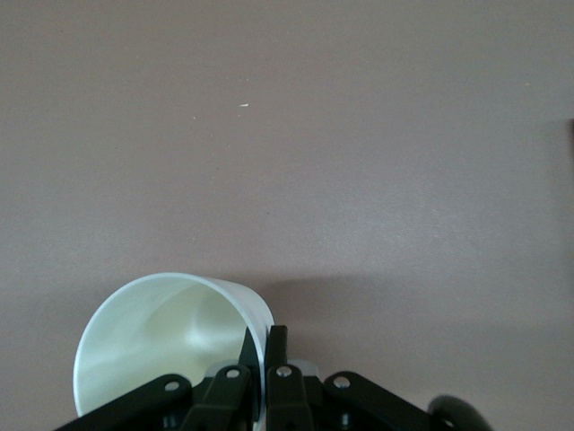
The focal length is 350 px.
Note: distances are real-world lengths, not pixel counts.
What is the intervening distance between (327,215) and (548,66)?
0.188 meters

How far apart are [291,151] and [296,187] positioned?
2.7 cm

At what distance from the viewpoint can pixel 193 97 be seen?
0.869 ft

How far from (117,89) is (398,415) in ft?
0.944

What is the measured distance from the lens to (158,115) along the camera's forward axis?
0.871ft

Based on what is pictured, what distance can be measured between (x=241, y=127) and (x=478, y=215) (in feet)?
0.585

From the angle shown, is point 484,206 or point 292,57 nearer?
point 484,206

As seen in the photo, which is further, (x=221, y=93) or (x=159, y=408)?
(x=221, y=93)

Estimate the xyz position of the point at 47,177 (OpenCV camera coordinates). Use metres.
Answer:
(-0.188, -0.031, 0.267)

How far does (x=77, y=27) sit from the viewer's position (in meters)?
0.282

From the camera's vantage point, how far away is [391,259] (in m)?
0.236

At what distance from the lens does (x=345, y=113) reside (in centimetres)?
25.2

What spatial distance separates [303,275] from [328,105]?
12.4cm

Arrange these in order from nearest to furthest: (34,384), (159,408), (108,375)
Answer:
(159,408), (108,375), (34,384)

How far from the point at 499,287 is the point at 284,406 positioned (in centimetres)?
19.4

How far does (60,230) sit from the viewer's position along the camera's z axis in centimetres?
26.0

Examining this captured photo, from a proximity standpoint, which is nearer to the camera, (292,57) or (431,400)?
(431,400)

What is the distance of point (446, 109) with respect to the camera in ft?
0.806

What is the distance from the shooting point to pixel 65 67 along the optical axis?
0.278 metres

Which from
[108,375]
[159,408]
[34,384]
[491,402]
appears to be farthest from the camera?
[34,384]

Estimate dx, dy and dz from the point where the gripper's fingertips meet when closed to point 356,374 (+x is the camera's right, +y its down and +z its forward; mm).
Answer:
(33, -9, -52)

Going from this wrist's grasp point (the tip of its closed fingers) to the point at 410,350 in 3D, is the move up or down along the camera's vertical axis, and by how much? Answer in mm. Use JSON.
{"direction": "down", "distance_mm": 28}

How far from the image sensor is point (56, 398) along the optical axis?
0.801 feet

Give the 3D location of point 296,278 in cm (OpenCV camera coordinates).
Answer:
(0.5, 4.3, 24.0)

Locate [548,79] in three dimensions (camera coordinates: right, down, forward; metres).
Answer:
(0.183, -0.097, 0.242)

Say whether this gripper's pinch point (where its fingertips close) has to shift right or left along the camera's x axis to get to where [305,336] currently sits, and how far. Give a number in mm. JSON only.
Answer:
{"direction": "right", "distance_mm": 22}

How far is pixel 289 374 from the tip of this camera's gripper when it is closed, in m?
0.051
